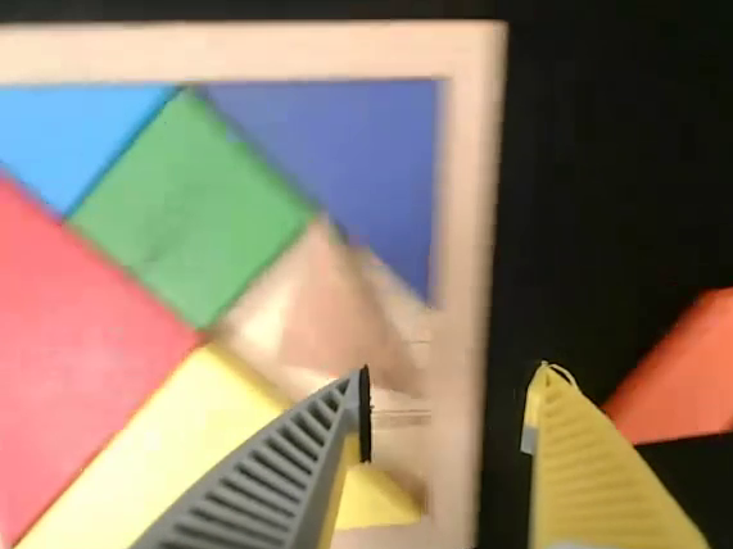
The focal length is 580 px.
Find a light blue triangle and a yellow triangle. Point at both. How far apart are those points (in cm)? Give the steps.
Light blue triangle: at (64, 127), depth ≈ 11.8 cm
Yellow triangle: at (193, 440), depth ≈ 13.8 cm
Offset in the image plane ≈ 7.1 cm
Depth offset = 13.8 - 11.8 = 2.0 cm
Distance = √(offset in the image plane² + depth offset²) = √(7.1² + 2.0²) = 7.4 cm
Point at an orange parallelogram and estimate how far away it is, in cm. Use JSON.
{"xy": [714, 358], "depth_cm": 14.4}
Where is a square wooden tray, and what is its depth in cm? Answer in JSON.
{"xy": [469, 191], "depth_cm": 12.8}
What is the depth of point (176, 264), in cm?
12.7
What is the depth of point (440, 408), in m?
0.142
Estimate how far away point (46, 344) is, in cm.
13.0
